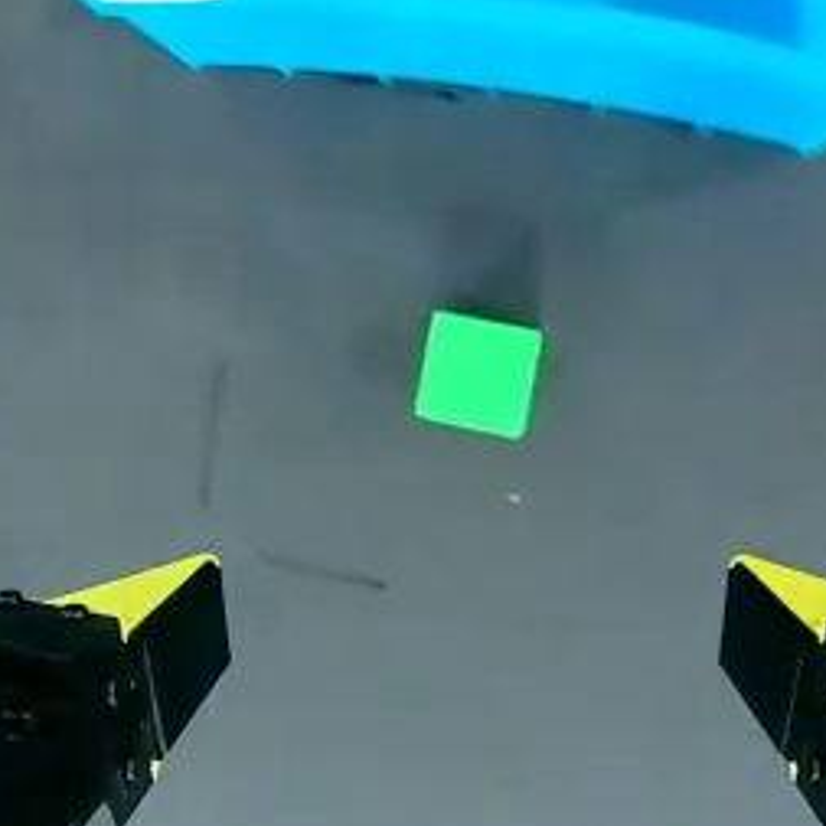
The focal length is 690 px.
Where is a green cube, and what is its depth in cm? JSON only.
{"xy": [481, 360], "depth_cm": 18.5}
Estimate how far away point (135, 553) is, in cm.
21.9
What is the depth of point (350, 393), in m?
0.216
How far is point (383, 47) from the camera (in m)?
0.180
